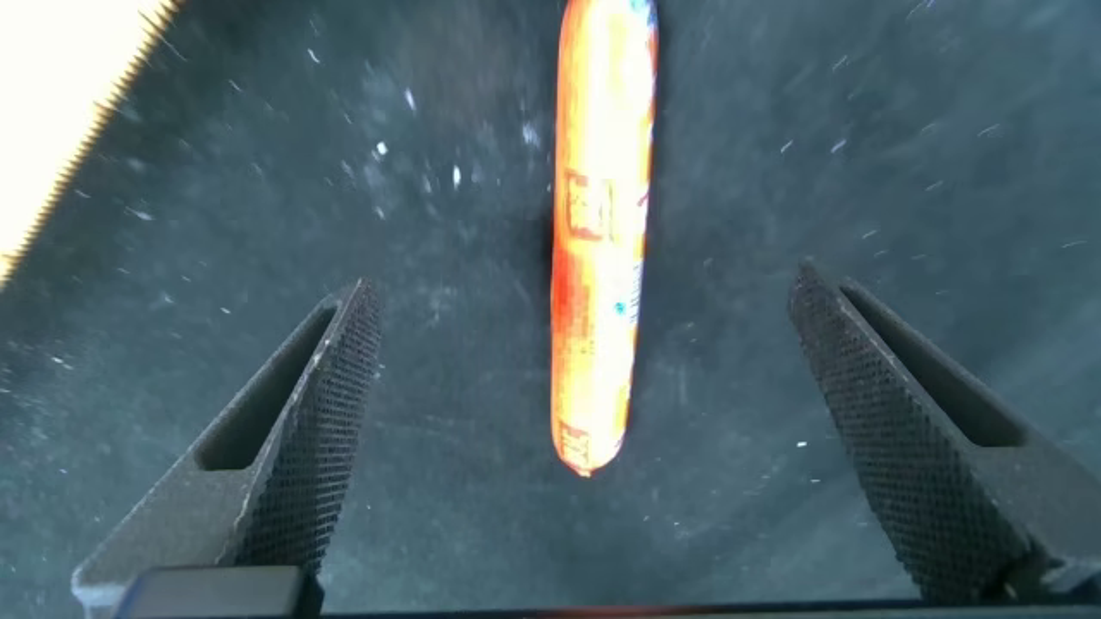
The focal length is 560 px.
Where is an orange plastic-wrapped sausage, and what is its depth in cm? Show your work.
Position in the image: (599, 241)
Opposite edges: (555, 235), (644, 239)
Apparent span = sqrt((644 - 555)**2 + (239 - 235)**2) = 89 px
Physical span ~ 2.8 cm
Depth = focal length * physical span / apparent span = 560 * 2.8 / 89 = 17.6 cm
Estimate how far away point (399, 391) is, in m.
0.218
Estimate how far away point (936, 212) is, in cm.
20.2
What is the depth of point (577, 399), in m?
0.195
